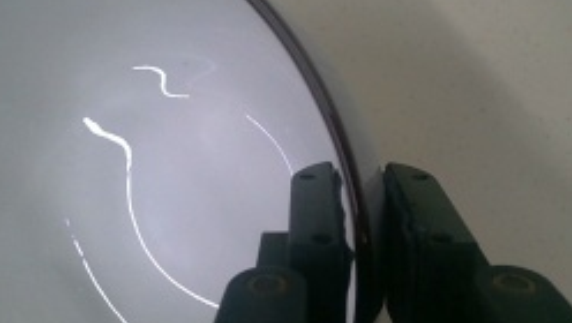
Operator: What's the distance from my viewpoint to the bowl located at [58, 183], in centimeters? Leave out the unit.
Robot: 12.9
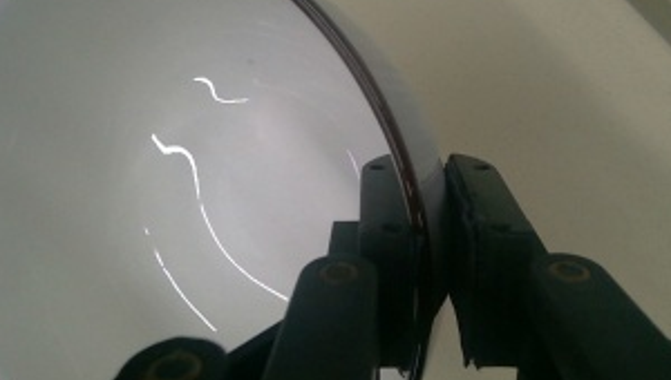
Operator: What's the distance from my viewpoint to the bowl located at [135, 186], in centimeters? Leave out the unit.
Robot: 13.3
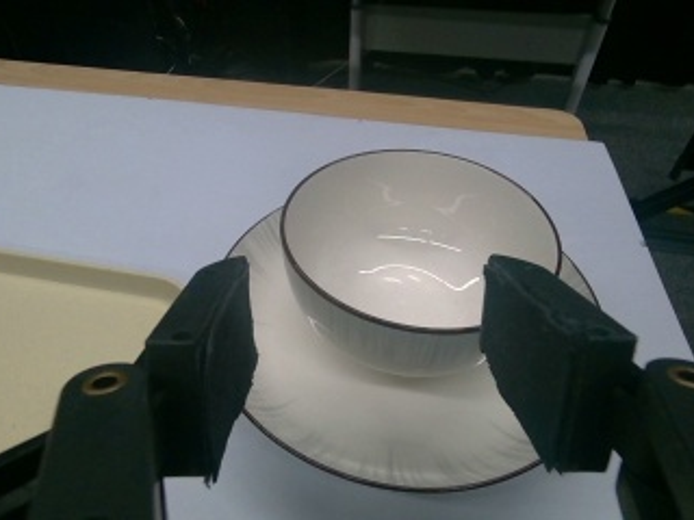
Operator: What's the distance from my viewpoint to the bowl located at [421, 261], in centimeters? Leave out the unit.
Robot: 25.7
